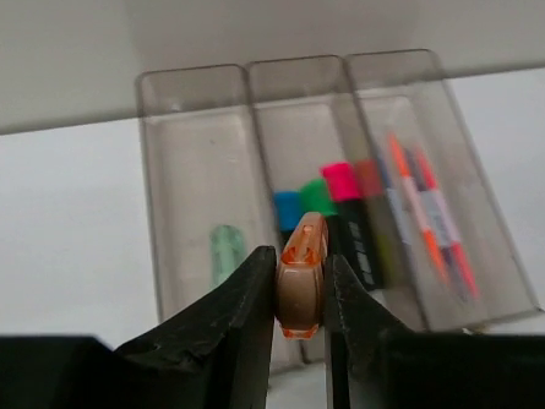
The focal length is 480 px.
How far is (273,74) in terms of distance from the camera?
15.08 inches

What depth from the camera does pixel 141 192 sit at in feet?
1.270

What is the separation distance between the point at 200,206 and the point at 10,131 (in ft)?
0.544

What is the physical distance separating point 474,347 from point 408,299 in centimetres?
32.5

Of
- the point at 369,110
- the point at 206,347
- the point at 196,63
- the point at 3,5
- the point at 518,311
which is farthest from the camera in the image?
the point at 369,110

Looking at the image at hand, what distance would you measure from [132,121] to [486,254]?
305mm

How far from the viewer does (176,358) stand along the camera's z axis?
7.0cm

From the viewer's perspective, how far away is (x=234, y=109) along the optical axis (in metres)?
0.415

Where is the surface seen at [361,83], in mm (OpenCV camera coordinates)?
(78, -105, 415)

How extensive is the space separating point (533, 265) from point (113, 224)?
0.334 meters

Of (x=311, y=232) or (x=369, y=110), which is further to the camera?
(x=369, y=110)

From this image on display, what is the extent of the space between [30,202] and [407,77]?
0.324 meters

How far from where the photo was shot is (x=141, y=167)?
0.396m

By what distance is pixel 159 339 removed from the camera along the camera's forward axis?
8.2 centimetres

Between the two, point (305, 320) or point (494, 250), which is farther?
point (494, 250)

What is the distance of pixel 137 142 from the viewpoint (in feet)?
1.331

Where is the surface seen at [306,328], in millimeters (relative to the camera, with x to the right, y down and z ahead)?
(10, 35, 135)

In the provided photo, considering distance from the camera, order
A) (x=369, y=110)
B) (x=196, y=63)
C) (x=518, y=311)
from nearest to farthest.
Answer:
1. (x=518, y=311)
2. (x=196, y=63)
3. (x=369, y=110)

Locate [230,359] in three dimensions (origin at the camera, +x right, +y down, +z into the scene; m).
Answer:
(-0.007, 0.028, 0.088)

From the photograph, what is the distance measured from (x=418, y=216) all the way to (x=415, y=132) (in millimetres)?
85

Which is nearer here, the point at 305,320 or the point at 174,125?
the point at 305,320

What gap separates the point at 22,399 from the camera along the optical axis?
0.036 meters

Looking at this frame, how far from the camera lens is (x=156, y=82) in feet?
1.199
